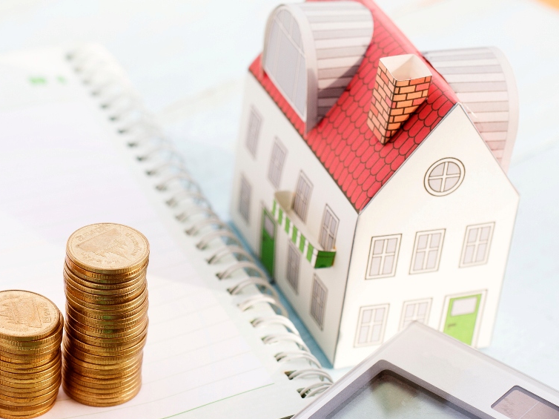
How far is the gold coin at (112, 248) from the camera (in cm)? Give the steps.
Endpoints: (66, 248), (149, 248)
Real size ≈ 2.1 cm
Size in the image = 149 - 66 = 83 px
Focal length ≈ 2180 px
Distance from the camera = focal length × real size / size in the image = 2180 × 2.1 / 83 = 55.2 cm
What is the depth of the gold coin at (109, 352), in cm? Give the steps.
Endpoints: (63, 347), (143, 349)
Real size ≈ 2.1 cm
Size in the image = √((143 - 63)² + (349 - 347)²) = 80 px
Distance from the camera = focal length × real size / size in the image = 2180 × 2.1 / 80 = 57.2 cm
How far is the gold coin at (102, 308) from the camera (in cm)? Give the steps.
Endpoints: (66, 307), (147, 303)
Real size ≈ 2.1 cm
Size in the image = √((147 - 66)² + (307 - 303)²) = 81 px
Distance from the camera = focal length × real size / size in the image = 2180 × 2.1 / 81 = 56.5 cm
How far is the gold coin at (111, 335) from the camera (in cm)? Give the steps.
Endpoints: (65, 333), (147, 330)
Real size ≈ 2.1 cm
Size in the image = √((147 - 65)² + (333 - 330)²) = 82 px
Distance from the camera = focal length × real size / size in the image = 2180 × 2.1 / 82 = 55.8 cm
